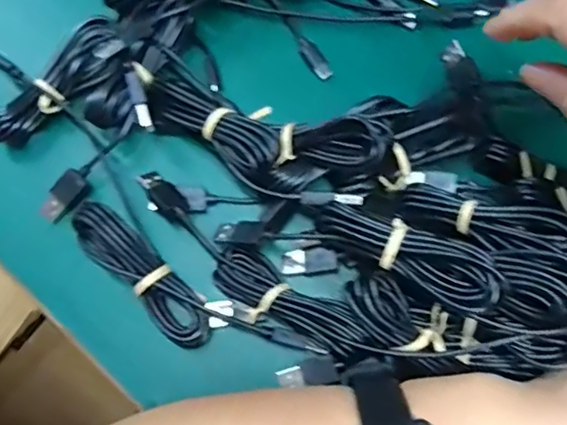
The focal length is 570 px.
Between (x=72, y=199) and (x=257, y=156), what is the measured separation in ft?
0.356

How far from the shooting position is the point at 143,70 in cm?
31.5

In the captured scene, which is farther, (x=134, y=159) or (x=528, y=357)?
(x=134, y=159)

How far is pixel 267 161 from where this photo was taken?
28.7 cm

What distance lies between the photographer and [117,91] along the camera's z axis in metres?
0.307

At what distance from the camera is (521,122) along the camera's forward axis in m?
0.320

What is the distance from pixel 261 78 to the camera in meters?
0.361

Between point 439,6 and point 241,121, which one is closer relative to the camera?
point 241,121

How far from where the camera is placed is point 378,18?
1.133 ft

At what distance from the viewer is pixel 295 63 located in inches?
14.22

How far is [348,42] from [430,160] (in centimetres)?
9.5

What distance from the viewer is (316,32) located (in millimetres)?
348

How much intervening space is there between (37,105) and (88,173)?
0.154 ft

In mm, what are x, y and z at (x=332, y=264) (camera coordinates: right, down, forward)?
(26, 27, 300)

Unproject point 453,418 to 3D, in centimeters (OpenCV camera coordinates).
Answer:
(7.3, 8.8, 24.3)

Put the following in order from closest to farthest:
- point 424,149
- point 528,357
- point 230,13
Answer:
point 528,357, point 424,149, point 230,13

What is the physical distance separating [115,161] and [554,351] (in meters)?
0.247

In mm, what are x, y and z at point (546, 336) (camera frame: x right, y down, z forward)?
(124, 59, 269)

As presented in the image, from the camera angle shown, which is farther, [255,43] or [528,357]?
[255,43]

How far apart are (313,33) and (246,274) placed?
154 mm

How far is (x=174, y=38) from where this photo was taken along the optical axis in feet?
1.046

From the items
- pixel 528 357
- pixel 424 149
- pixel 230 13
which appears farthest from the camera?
pixel 230 13

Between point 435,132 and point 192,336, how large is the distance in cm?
16.9
